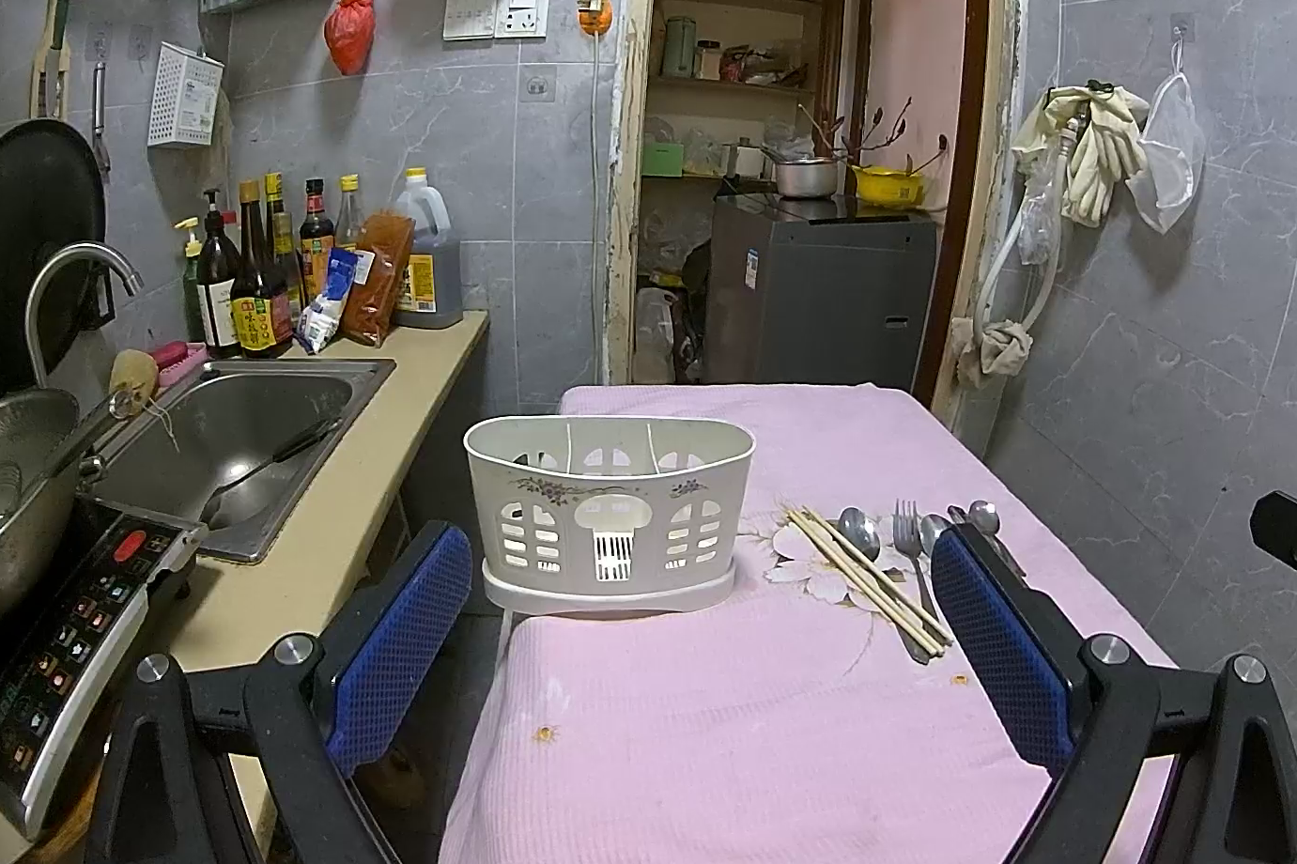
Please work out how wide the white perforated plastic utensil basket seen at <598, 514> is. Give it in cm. 17.4 centimetres
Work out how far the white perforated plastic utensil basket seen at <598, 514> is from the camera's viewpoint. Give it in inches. 13.5 inches
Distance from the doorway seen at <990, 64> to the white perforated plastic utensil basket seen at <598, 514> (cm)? 112.2 centimetres
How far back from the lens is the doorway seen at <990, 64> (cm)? 94.5 centimetres
